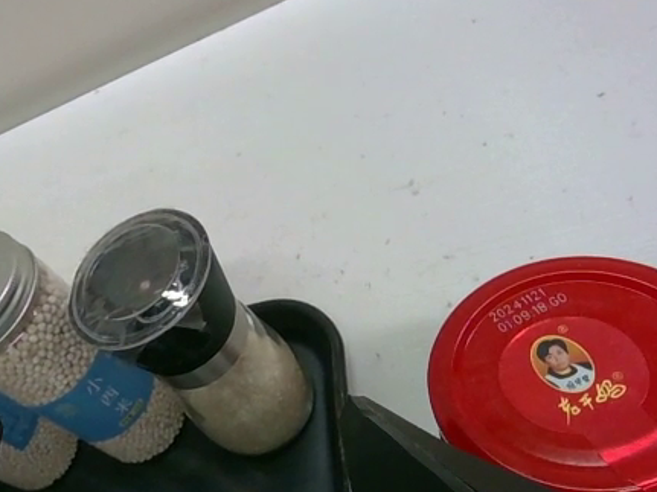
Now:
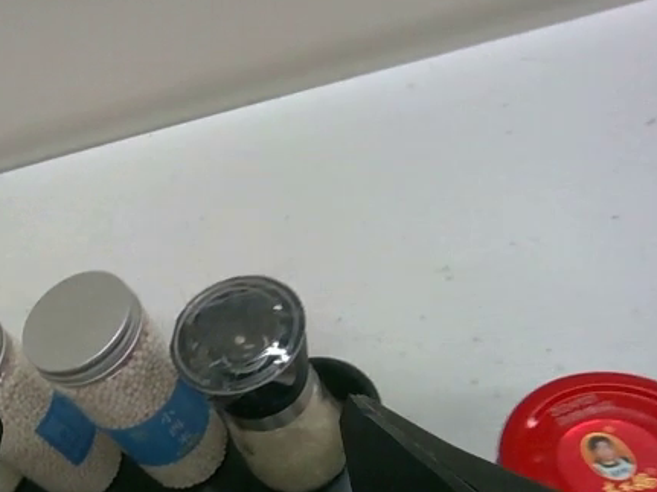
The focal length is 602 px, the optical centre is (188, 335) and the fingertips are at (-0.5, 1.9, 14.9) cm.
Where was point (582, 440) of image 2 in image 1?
[530, 348]
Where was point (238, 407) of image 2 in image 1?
[151, 362]
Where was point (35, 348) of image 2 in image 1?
out of view
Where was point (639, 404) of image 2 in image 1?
[600, 292]
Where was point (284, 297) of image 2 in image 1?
[187, 229]
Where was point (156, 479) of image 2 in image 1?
[111, 455]
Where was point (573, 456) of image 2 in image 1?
[520, 369]
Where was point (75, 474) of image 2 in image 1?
[23, 460]
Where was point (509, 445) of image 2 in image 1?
[441, 365]
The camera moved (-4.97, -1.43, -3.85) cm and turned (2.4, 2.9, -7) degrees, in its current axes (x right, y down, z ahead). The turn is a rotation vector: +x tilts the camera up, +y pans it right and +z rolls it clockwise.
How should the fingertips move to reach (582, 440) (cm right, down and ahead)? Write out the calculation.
In image 1: (530, 348)
Lens distortion: small
With the camera's turn undone = (530, 348) rotated by (-2.4, -2.9, 7) degrees = (486, 411)
Shift in x = 486 - 582 = -96 px
Pixels from centre = 486 - 188 = 298 px
Depth = (focal length * move right - pixels from centre * move ahead) / shift = (602 * (-4.97) - 298 * (-3.85)) / (-96) = (-2991.94 - (-1147.3)) / (-96) = -1844.64 / (-96) = 19.2 cm
Right of the camera = (x - centre x) * depth / focal length = (582 - 188) * 19.2 / 602 = 12.6 cm
Down from the camera = (y - centre y) * depth / focal length = (440 - 335) * 19.2 / 602 = 3.3 cm
Offset = (right, down, depth) - fingertips = (12.6, 3.3, 19.2) - (-0.5, 1.9, 14.9) = (13.1, 1.4, 4.3) cm
Between the fingers? no
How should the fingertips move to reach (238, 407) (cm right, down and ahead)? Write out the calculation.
In image 1: (151, 362)
Lens distortion: small
With the camera's turn undone = (151, 362) rotated by (-2.4, -2.9, 7) degrees = (116, 381)
Shift in x = 116 - 238 = -122 px
Pixels from centre = 116 - 188 = -72 px
Depth = (focal length * move right - pixels from centre * move ahead) / shift = (602 * (-4.97) - (-72) * (-3.85)) / (-122) = (-2991.94 - 277.2) / (-122) = -3269.14 / (-122) = 26.8 cm
Right of the camera = (x - centre x) * depth / focal length = (238 - 188) * 26.8 / 602 = 2.2 cm
Down from the camera = (y - centre y) * depth / focal length = (407 - 335) * 26.8 / 602 = 3.2 cm
Offset = (right, down, depth) - fingertips = (2.2, 3.2, 26.8) - (-0.5, 1.9, 14.9) = (2.7, 1.3, 11.9) cm
Between the fingers? no
